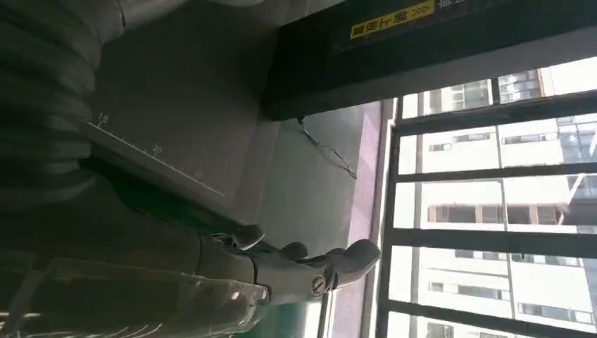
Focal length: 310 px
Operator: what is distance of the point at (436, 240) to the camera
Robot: 2051 mm
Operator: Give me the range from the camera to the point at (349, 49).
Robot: 332 mm
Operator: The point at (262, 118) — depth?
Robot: 383 mm
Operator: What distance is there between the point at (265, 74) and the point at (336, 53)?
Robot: 98 mm
